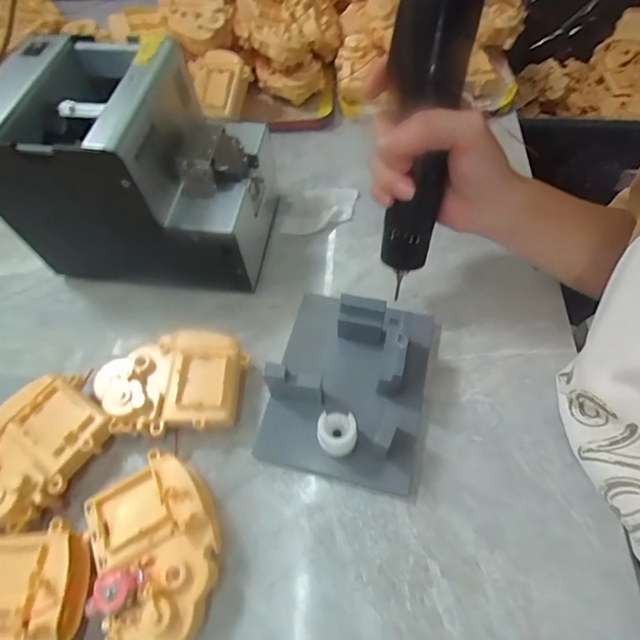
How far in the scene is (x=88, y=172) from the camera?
26.1 centimetres

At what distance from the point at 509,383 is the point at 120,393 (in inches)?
11.07

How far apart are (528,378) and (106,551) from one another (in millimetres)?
306

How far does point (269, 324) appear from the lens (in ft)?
1.152

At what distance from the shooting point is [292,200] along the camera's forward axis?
16.39 inches

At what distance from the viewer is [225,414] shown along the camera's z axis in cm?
28.5

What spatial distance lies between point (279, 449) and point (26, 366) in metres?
0.226

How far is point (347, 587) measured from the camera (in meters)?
0.256

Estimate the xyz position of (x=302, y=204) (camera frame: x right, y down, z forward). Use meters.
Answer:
(-0.017, -0.114, 0.412)

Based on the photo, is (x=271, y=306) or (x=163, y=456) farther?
(x=271, y=306)

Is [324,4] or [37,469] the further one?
[324,4]

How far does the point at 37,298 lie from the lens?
1.239ft

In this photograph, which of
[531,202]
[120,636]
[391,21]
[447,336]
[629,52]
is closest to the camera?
[120,636]

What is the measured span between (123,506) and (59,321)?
18.9cm

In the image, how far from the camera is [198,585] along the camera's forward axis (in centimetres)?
23.6

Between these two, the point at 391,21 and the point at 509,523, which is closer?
the point at 509,523

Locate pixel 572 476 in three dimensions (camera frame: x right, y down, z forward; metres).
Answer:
(0.168, 0.104, 0.279)

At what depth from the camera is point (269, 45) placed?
0.433m

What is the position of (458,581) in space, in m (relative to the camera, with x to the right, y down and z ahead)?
(0.084, 0.158, 0.253)

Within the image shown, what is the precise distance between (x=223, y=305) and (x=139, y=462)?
13.9cm

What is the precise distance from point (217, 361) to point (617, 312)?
0.255 metres

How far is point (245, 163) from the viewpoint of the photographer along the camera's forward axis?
0.330m

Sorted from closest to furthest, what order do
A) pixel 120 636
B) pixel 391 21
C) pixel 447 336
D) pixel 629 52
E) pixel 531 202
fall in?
1. pixel 120 636
2. pixel 531 202
3. pixel 447 336
4. pixel 391 21
5. pixel 629 52
